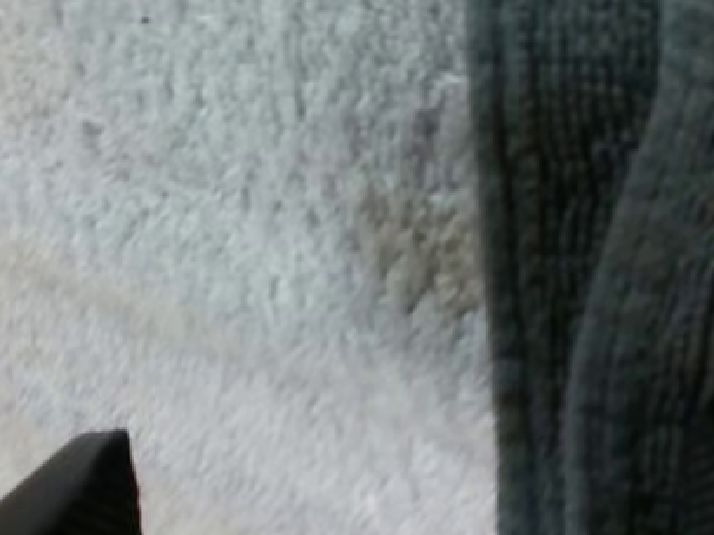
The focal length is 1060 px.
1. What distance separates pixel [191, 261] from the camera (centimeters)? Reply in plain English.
In camera coordinates, pixel [191, 261] has a depth of 19.2 centimeters.
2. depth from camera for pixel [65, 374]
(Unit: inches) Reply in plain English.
The z-distance from the camera to pixel [65, 374] is 9.0 inches.
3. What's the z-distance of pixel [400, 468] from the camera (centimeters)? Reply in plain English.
Relative to the camera, pixel [400, 468] sits at a depth of 18.2 centimeters.
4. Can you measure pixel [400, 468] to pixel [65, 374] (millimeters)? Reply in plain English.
A straight line from pixel [400, 468] to pixel [65, 374] would be 85 millimeters long.
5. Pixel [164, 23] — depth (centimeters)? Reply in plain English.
Seen from the camera, pixel [164, 23] lies at a depth of 17.5 centimeters.
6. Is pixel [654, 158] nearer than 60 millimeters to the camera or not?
no
